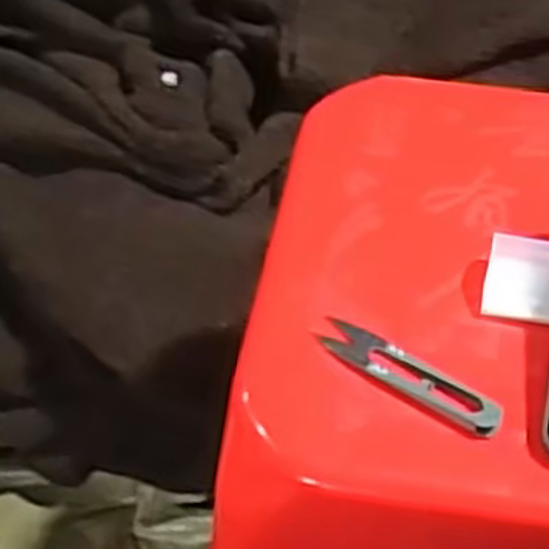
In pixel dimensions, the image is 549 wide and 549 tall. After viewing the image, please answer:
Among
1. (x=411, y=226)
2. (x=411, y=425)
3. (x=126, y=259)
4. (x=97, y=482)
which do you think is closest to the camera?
(x=411, y=425)

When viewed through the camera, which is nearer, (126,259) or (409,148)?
(409,148)

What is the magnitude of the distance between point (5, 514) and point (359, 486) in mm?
622

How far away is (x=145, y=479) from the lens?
1029mm

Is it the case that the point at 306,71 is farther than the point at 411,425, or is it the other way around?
the point at 306,71

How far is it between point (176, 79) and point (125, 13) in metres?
0.110

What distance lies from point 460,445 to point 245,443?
0.106 metres

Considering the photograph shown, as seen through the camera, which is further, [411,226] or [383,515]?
[411,226]

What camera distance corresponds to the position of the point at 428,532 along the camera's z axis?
1.555 ft

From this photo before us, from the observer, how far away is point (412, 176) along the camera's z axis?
0.579m

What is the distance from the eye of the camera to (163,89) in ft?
2.880

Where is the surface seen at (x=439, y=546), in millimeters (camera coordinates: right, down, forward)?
(79, 131, 477)

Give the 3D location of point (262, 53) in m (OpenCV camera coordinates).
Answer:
(-0.011, -0.210, 0.954)

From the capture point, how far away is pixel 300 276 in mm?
529

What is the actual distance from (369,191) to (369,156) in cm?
3.0

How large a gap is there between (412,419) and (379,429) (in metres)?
0.017

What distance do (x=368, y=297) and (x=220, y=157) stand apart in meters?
0.397

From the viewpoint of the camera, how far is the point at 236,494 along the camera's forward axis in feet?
1.652

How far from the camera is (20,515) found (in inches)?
39.47

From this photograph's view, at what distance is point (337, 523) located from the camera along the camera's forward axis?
484mm

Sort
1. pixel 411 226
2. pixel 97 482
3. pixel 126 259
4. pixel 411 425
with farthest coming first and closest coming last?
pixel 97 482, pixel 126 259, pixel 411 226, pixel 411 425

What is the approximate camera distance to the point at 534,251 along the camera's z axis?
0.504m

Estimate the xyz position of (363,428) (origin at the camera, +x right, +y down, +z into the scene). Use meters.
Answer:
(0.043, 0.073, 0.475)
